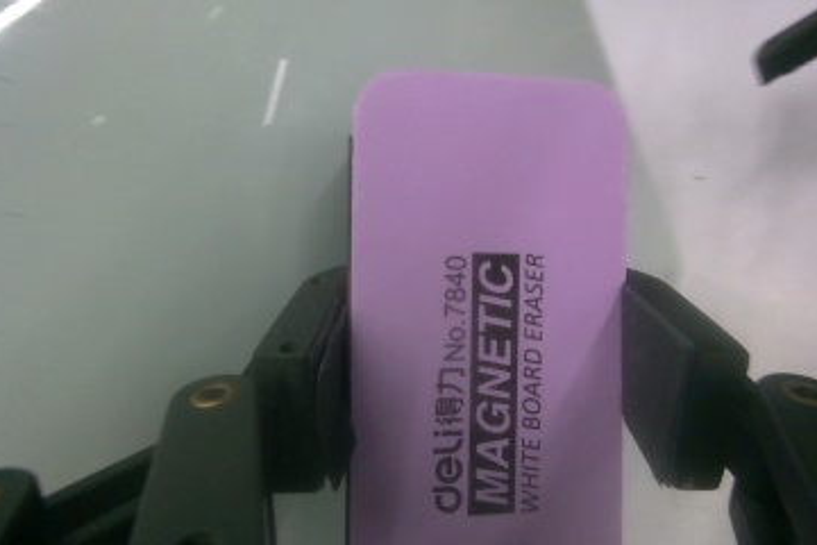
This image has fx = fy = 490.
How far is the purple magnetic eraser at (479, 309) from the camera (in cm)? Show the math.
Real size ≈ 4.4 cm
Edge pixels: (350, 308), (617, 311)
Apparent size = √((617 − 350)² + (311 − 308)²) = 267 px
Distance from the camera = focal length × real size ÷ apparent size = 490 × 4.4 ÷ 267 = 8.1 cm
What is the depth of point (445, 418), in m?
0.076
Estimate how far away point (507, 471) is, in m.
0.078
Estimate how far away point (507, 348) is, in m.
0.078
